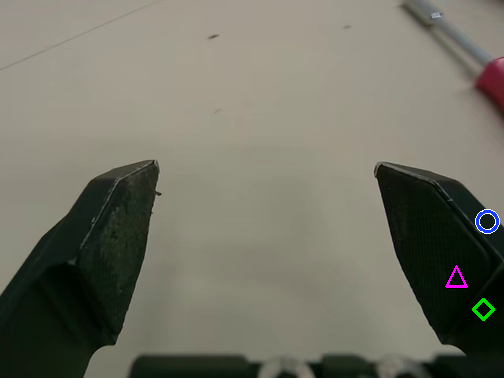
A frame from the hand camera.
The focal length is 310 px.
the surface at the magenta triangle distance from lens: 6 centimetres
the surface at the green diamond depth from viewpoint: 6 centimetres
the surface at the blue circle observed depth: 6 centimetres
